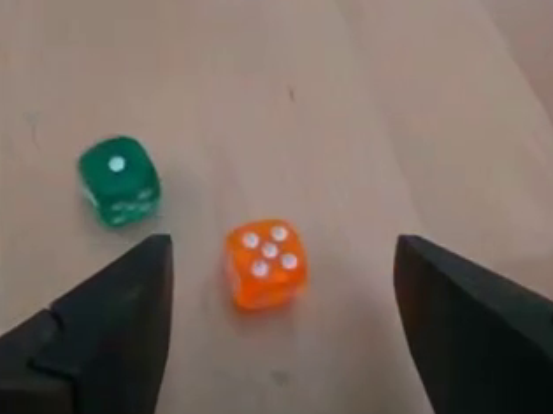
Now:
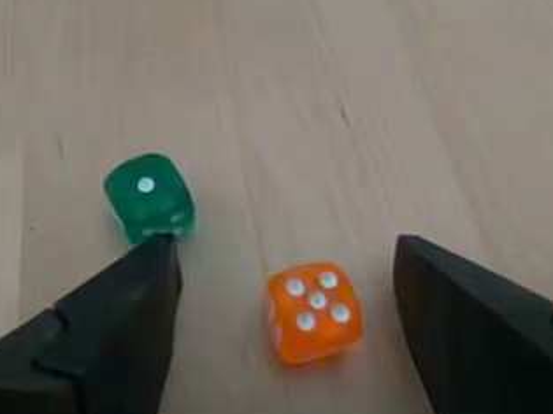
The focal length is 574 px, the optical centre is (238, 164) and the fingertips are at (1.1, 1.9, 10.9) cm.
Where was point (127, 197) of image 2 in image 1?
[99, 176]
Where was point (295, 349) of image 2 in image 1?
[250, 294]
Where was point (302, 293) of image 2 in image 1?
[257, 245]
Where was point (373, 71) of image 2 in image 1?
[318, 62]
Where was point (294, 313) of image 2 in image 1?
[249, 262]
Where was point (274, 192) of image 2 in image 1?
[233, 168]
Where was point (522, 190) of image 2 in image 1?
[446, 166]
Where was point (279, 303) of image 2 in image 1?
[236, 255]
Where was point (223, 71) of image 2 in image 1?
[186, 62]
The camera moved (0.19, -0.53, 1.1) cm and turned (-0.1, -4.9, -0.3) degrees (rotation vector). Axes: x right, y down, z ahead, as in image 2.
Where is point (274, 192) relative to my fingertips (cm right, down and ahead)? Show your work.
In image 1: (233, 168)
Lens distortion: small
With the camera's turn undone = (233, 168) rotated by (0.1, 4.9, 0.3) degrees = (282, 167)
Disparity in y = 167 − 192 = -25 px
Pixels from centre = 167 − 164 = 3 px
Depth = (focal length × move down − pixels from centre × move ahead) / disparity = (574 × (-0.53) − 3 × 1.1) / (-25) = (-304.22 − 3.3) / (-25) = -307.52 / (-25) = 12.3 cm
Right of the camera = (x − centre x) × depth / focal length = (274 − 238) × 12.3 / 574 = 0.8 cm
Down from the camera = (y − centre y) × depth / focal length = (192 − 164) × 12.3 / 574 = 0.6 cm
Offset = (right, down, depth) − fingertips = (0.8, 0.6, 12.3) − (1.1, 1.9, 10.9) = (-0.3, -1.3, 1.4) cm
Between the fingers? no
